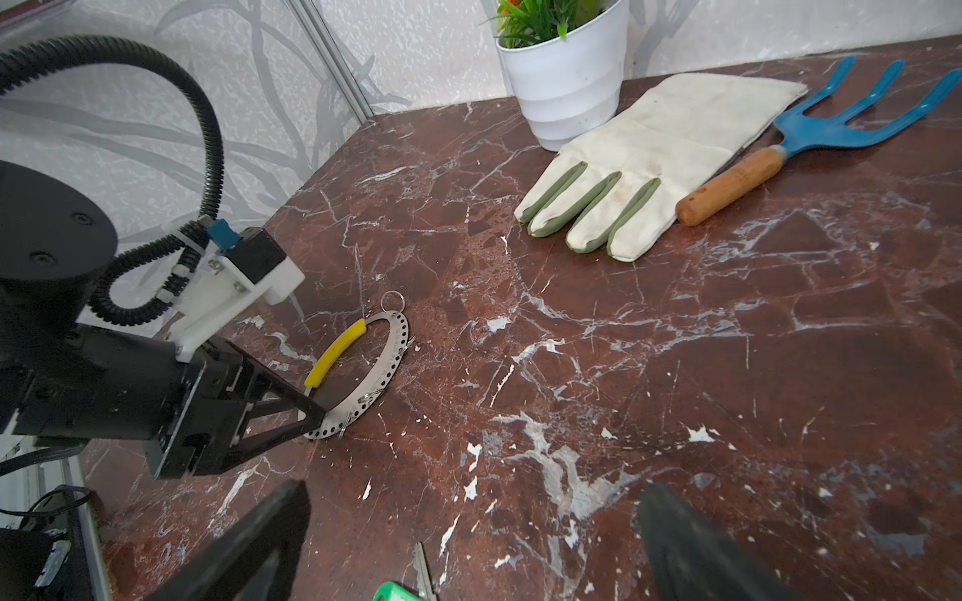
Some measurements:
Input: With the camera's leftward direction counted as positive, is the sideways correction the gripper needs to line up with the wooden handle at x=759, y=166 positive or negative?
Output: Negative
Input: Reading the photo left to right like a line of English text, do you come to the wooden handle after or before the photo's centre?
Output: After
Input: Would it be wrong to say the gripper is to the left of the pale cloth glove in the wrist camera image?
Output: No
